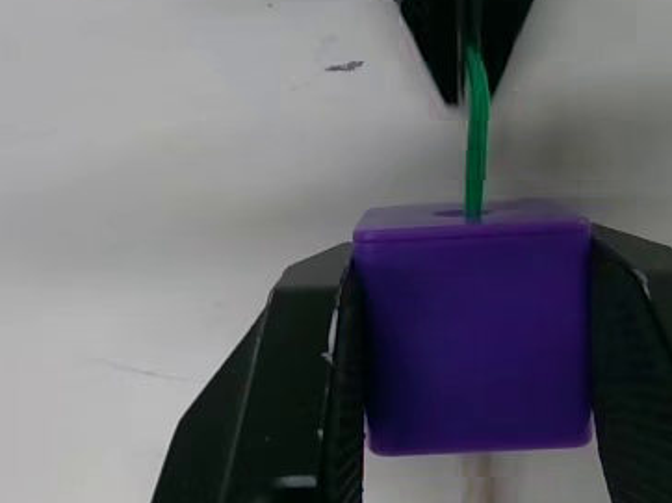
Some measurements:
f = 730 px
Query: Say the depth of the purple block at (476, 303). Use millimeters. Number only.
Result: 87
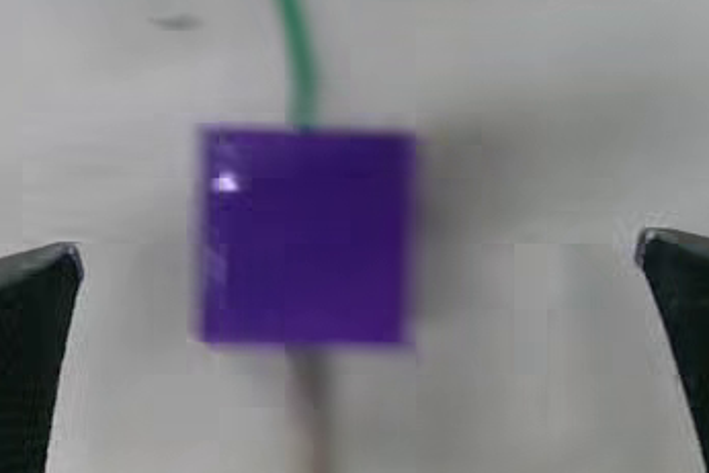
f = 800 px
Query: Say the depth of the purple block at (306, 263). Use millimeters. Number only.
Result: 103
